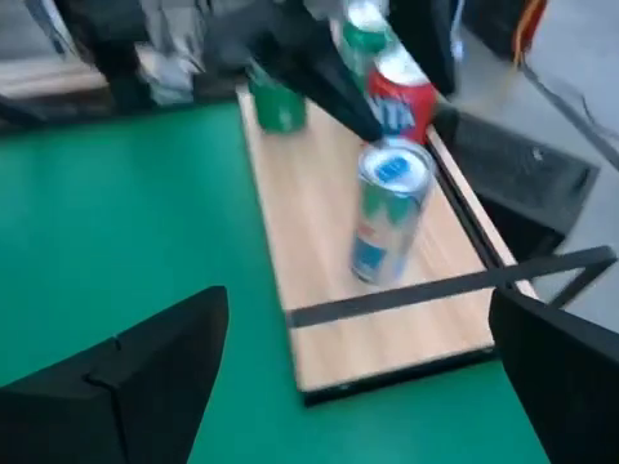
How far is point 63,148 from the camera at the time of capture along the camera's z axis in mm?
572

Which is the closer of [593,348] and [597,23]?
[593,348]

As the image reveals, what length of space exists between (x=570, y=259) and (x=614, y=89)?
2.370 m

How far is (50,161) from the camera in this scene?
0.559 meters

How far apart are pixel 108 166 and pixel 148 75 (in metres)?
0.155

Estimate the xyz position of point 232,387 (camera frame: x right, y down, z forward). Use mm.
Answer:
(-69, 141, 381)

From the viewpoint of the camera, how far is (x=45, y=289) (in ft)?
1.458

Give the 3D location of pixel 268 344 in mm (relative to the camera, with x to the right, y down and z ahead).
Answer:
(-39, 109, 404)

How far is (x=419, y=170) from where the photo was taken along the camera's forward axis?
0.962 feet

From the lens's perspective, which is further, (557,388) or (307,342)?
(307,342)

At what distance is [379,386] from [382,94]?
0.268 m

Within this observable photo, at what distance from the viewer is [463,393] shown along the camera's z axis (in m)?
0.373

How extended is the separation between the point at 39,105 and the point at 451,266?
0.590 meters

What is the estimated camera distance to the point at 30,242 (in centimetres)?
48.1

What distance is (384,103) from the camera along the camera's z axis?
39.1cm

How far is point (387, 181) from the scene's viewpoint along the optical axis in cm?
28.9

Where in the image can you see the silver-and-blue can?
(386,213)

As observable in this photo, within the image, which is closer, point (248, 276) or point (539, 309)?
point (539, 309)
